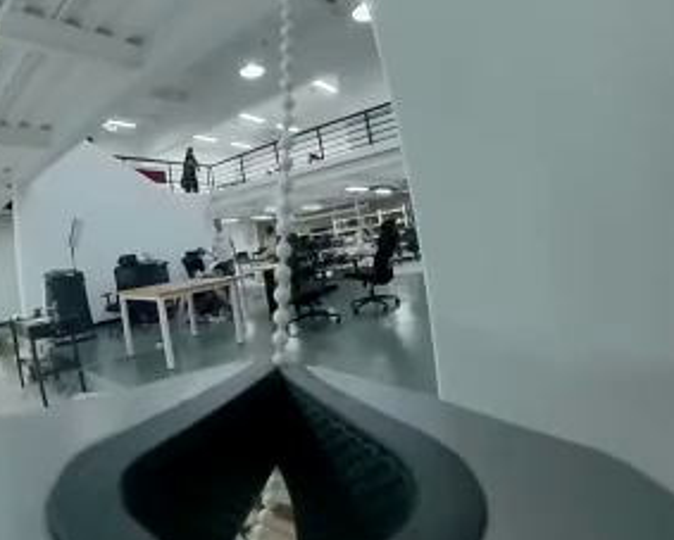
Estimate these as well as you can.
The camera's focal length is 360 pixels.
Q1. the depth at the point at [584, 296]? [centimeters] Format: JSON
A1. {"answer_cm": 16.4}

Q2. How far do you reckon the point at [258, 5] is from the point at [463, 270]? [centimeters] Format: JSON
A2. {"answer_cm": 186.1}

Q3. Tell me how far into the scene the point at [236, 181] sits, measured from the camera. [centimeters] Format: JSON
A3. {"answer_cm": 431.4}

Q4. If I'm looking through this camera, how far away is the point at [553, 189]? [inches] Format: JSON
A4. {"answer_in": 6.4}

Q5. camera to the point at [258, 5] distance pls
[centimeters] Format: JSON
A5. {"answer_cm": 145.3}

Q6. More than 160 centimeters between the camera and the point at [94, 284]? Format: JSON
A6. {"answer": true}

